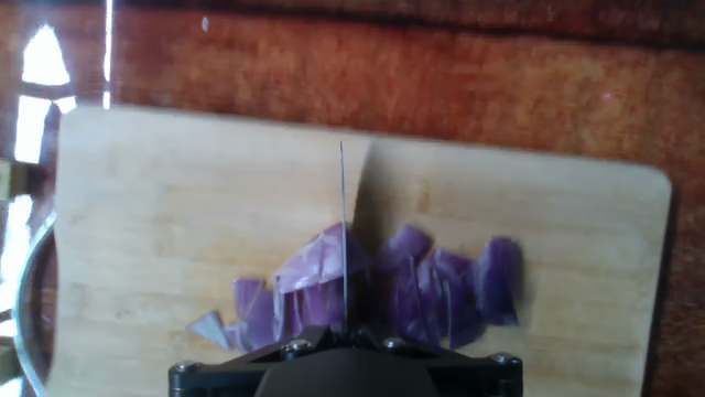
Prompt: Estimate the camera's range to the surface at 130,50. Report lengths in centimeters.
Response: Approx. 31 cm.

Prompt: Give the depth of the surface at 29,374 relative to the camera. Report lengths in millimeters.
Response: Approx. 320 mm.

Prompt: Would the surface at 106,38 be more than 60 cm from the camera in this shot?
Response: No.

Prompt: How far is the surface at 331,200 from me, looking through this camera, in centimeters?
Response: Approx. 30 cm.

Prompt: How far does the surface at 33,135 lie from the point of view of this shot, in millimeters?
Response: Approx. 317 mm.

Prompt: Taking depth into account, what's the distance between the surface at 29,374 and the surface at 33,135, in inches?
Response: Approx. 6 in.

